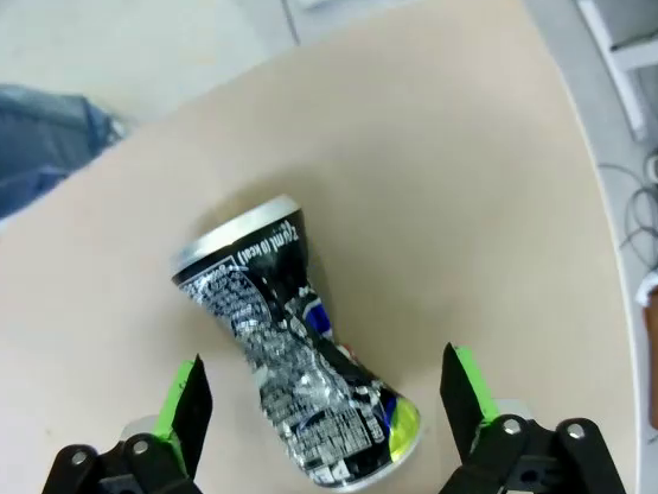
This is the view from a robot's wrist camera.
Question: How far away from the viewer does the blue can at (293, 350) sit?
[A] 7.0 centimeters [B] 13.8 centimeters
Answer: B

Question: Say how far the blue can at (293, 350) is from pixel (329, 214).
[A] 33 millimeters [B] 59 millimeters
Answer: B

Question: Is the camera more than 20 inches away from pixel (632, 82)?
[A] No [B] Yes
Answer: B

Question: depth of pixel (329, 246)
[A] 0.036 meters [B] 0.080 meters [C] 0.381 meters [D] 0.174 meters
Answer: D

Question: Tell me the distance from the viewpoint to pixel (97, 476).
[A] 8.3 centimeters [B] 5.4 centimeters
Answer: A

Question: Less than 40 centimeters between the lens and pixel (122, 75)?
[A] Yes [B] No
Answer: B

